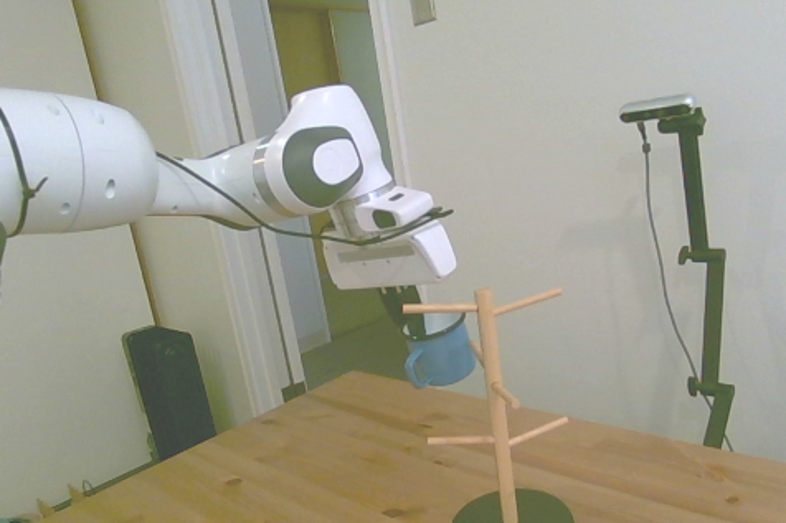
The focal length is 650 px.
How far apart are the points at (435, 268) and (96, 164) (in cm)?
37.7
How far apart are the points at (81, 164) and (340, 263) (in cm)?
40.8
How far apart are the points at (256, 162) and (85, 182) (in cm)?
22.0
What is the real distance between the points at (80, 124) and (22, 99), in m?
0.038
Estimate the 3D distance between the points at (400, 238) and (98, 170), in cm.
35.1
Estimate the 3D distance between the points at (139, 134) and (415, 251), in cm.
33.4
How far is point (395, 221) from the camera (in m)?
0.755
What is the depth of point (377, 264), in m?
0.829
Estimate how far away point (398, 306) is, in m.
0.853
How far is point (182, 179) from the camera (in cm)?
69.0
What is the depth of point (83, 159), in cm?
49.0
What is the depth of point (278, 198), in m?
0.697
